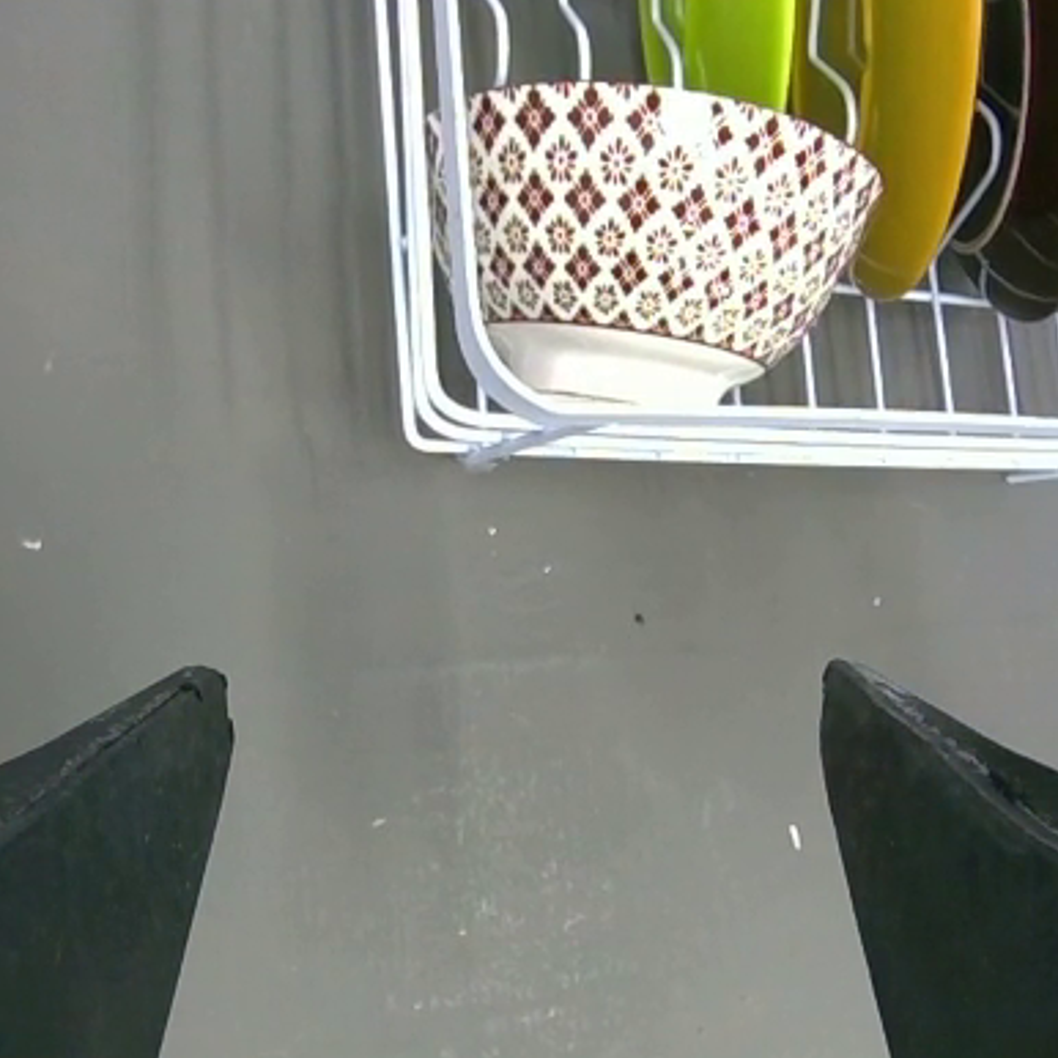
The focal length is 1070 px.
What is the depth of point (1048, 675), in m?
0.413
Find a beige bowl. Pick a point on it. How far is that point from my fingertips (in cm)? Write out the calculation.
Where the fingertips would meet: pixel (519, 691), depth ≈ 14.9 cm
Beige bowl: pixel (667, 234), depth ≈ 23.2 cm
Ahead = object depth − fingertip depth = 23.2 − 14.9 = 8.3 cm
Right of the fingertips ≈ 3.3 cm
Down from the fingertips ≈ -8.8 cm
Total distance = √(ahead² + right² + down²) = √(8.3² + 3.3² + (-8.8)²) = 12.5 cm
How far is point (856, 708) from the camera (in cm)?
13.1
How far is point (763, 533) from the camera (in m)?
0.372
